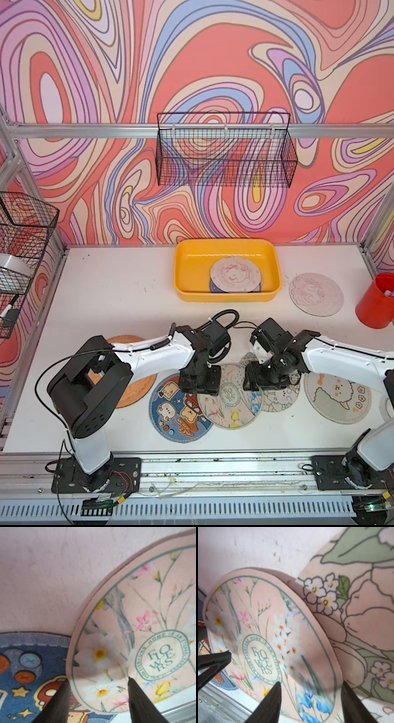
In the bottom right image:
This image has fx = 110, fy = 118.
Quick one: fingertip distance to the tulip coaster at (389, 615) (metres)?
From the end effector fingertips to the tulip coaster at (389, 615) it is 0.078 metres.
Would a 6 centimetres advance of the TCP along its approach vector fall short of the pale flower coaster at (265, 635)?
no
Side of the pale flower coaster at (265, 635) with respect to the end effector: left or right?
For alignment with the pale flower coaster at (265, 635), the direction of travel is left.
